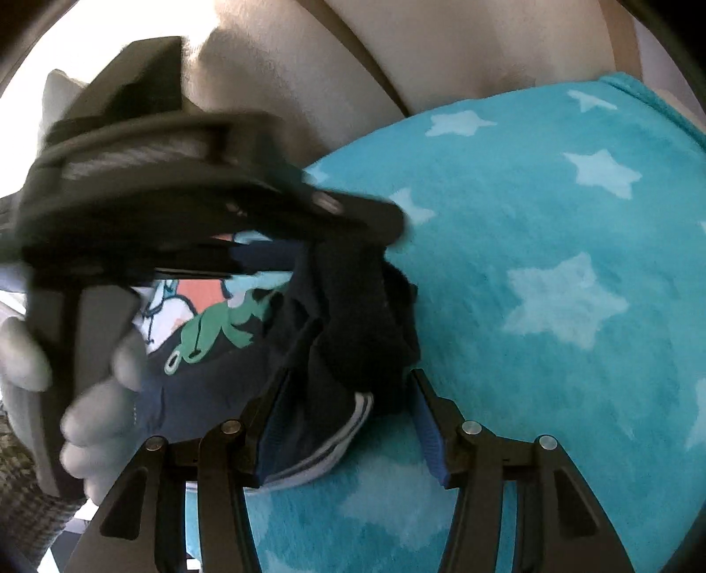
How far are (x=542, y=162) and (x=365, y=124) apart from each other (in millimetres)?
191

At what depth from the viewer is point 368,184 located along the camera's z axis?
0.661 ft

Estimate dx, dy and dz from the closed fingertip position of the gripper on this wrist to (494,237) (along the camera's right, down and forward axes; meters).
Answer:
(0.078, -0.072, 0.002)

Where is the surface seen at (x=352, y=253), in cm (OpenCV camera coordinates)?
(0.1, -1.9, 10.5)

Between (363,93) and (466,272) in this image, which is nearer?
(466,272)

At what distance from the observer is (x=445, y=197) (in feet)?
0.519

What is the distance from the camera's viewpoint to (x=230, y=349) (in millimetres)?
189

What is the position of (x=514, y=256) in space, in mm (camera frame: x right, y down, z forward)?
(86, -24, 121)

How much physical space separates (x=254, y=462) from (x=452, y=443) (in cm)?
5.7

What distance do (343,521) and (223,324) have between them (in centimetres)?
17.4

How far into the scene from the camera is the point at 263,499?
0.137 metres

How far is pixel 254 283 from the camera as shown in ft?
0.736

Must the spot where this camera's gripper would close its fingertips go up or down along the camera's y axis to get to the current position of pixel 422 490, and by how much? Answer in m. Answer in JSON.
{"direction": "down", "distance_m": 0.047}

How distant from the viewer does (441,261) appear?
0.470 ft

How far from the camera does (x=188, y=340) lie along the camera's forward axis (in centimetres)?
23.0

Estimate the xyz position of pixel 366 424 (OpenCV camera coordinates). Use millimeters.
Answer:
(8, 60, 123)

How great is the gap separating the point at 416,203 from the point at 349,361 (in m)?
0.119

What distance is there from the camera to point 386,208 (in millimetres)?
99

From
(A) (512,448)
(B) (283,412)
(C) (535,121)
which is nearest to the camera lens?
(A) (512,448)

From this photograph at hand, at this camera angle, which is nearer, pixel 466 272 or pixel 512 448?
pixel 512 448

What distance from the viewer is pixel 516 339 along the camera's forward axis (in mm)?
106

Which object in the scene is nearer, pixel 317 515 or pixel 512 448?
pixel 512 448

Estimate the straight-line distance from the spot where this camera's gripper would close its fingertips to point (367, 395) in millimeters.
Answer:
27

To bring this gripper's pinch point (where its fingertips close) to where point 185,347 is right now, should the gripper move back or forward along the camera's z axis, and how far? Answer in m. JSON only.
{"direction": "forward", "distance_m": 0.098}

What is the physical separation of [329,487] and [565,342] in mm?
136

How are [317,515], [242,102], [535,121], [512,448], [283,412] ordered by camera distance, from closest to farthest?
[512,448], [283,412], [317,515], [535,121], [242,102]

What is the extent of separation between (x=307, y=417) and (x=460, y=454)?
0.213ft
